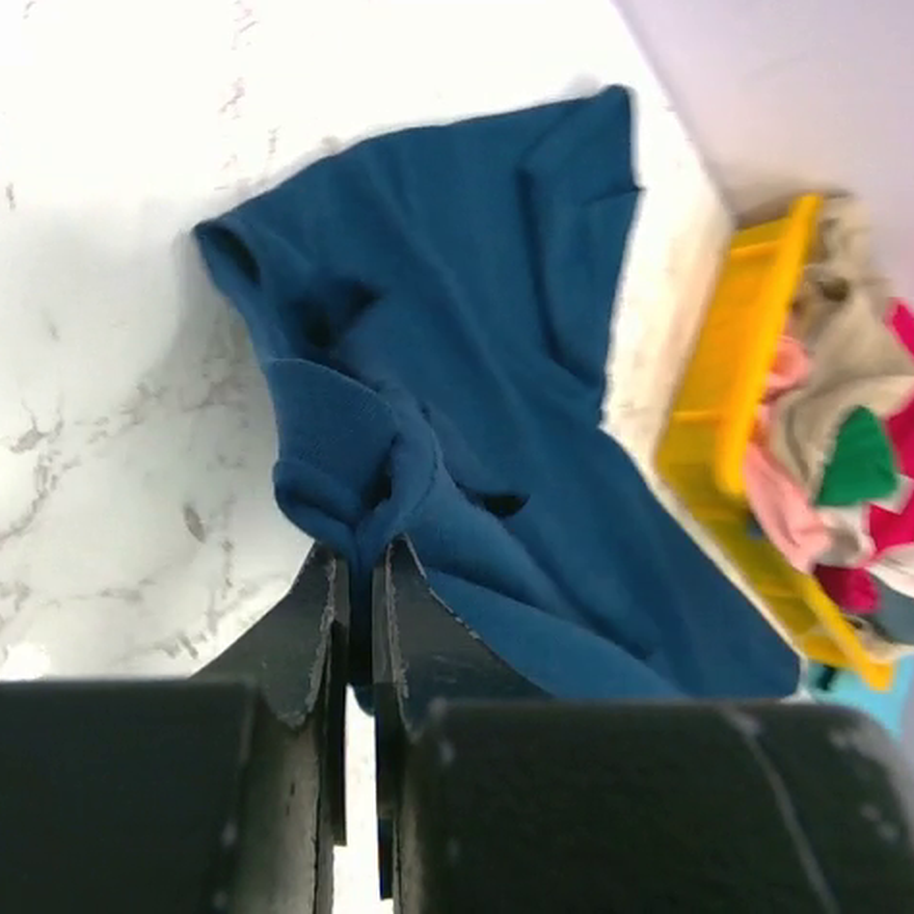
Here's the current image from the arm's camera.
**Question:** From the tips of the fingers, how far is it to the navy cloth at column 423, row 286 in centimeters? Reply in plain English.
**Answer:** I'd put it at 23.9cm.

